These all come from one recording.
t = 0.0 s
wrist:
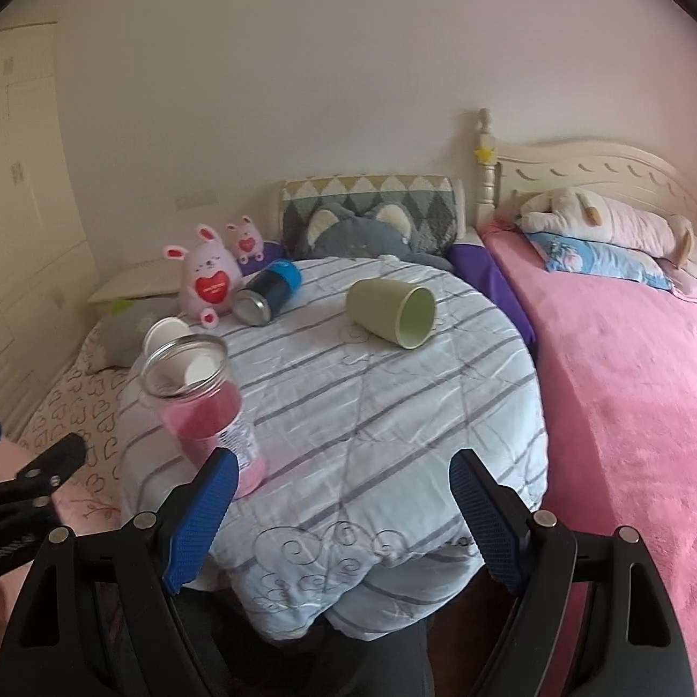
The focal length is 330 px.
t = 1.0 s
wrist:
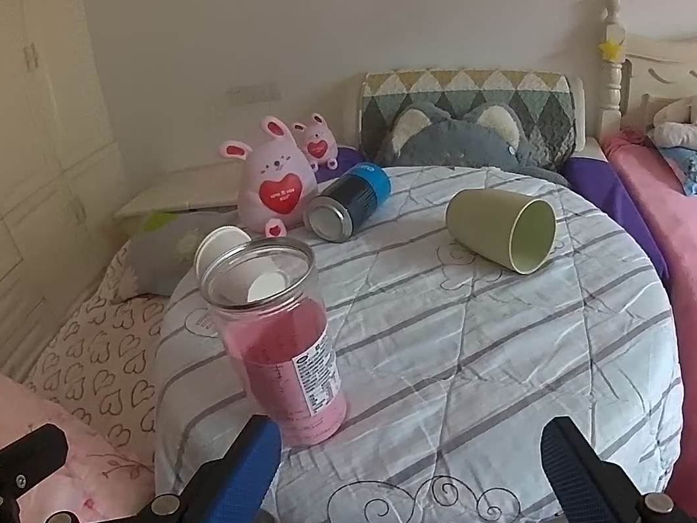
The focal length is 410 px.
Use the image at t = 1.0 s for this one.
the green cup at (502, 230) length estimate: 12.0 centimetres
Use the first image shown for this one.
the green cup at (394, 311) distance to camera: 36.8 centimetres
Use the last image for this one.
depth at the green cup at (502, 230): 37.4 centimetres
